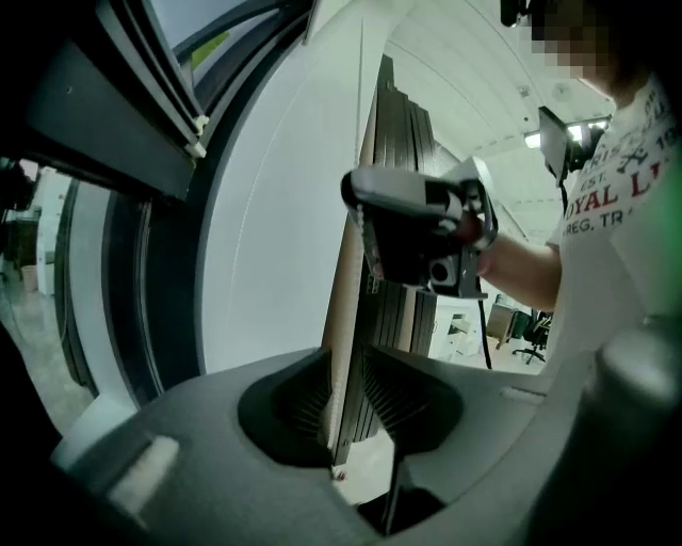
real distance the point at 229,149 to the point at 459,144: 271.0 cm.
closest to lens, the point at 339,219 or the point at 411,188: The point at 411,188.
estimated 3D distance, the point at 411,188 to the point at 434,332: 160.2 cm.
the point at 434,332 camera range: 133.1 cm.
